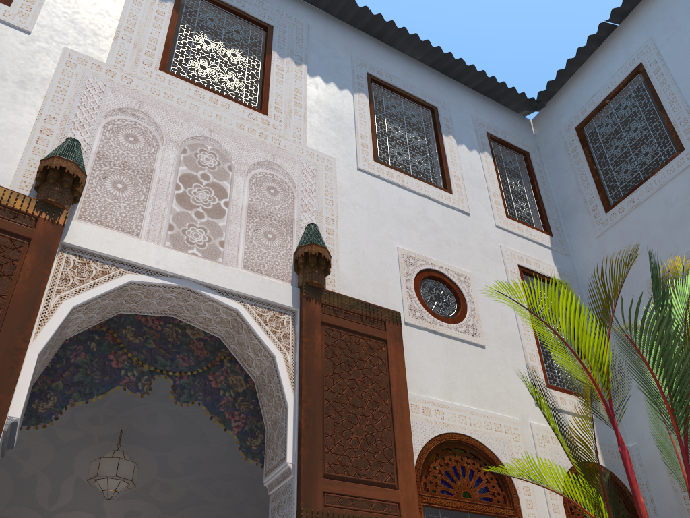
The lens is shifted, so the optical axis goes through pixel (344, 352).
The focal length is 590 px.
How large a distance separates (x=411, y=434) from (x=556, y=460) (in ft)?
3.37

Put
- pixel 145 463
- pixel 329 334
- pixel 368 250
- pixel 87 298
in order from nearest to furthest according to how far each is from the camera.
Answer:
pixel 87 298 < pixel 329 334 < pixel 368 250 < pixel 145 463

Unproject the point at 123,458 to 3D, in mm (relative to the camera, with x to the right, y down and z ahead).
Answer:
(-1303, 627, 3475)

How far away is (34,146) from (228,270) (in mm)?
1003

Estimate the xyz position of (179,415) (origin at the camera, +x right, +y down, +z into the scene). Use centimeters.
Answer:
(-136, 52, 484)

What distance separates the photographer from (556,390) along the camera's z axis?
3615 mm

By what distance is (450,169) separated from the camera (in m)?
4.26

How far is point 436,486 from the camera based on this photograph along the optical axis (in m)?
2.84

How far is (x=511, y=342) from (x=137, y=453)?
9.49 feet

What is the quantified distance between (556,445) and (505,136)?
284 centimetres

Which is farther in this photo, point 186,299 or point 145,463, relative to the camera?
point 145,463

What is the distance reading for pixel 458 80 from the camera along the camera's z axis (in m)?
5.13

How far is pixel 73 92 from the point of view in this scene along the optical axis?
9.49 ft

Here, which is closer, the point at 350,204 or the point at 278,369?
the point at 278,369

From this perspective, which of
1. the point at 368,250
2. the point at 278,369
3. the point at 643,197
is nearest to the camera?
the point at 278,369

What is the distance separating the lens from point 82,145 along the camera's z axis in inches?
109

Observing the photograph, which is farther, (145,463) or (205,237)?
(145,463)

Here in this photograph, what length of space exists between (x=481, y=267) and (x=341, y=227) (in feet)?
3.42

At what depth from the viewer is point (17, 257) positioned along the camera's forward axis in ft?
7.43

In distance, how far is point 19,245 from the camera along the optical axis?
229 cm

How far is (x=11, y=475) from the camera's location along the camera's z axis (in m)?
4.04

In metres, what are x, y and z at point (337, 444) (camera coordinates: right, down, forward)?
(-0.03, 0.40, 2.57)

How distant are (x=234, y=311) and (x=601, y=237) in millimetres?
2929
